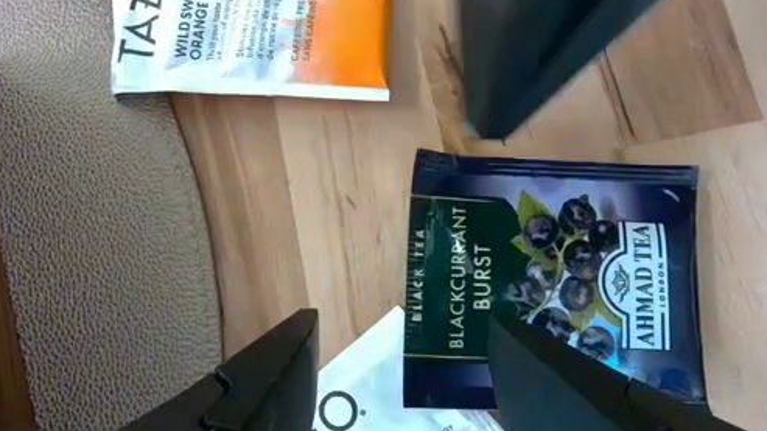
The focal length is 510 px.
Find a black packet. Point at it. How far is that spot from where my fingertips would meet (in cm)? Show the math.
Where the fingertips would meet: at (414, 338), depth ≈ 11.0 cm
Black packet: at (553, 243), depth ≈ 13.2 cm
Forward = object depth − fingertip depth = 13.2 − 11.0 = 2.2 cm
Right of the fingertips ≈ 3.8 cm
Down from the fingertips ≈ -2.1 cm
Distance = √(forward² + right² + down²) = √(2.2² + 3.8² + (-2.1)²) = 4.9 cm
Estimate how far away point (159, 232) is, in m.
0.143
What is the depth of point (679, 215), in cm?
13.3
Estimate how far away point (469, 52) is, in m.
0.111
